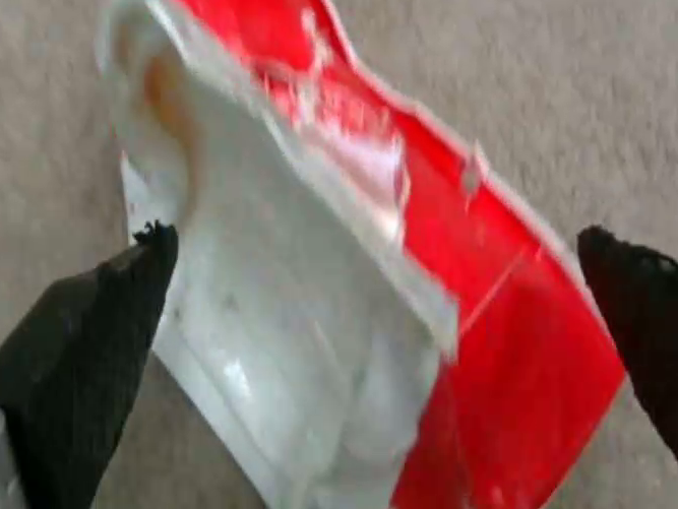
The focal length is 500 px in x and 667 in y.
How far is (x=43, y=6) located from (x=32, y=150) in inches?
1.55

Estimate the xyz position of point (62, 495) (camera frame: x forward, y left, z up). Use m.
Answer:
(0.077, 0.043, -0.028)

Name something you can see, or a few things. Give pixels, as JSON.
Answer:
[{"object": "red-white packet", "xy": [360, 306]}]

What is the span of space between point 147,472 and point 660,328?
0.370ft

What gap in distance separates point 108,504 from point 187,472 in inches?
0.72

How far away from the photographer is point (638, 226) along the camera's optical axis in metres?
0.171

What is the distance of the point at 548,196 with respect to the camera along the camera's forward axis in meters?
0.167

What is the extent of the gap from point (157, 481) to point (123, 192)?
5.9 centimetres

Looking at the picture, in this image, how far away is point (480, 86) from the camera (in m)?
0.177

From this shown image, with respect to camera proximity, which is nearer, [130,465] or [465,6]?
[130,465]

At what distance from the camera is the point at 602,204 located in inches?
6.71

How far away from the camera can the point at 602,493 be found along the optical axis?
13.9cm

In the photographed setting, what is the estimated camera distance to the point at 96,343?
0.285ft

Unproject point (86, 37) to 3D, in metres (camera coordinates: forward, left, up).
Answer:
(0.152, 0.078, 0.050)

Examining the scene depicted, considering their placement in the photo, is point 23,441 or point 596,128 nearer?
point 23,441

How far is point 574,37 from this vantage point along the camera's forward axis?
194 millimetres

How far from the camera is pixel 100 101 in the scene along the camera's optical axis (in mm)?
146

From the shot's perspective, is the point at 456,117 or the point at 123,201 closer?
the point at 123,201
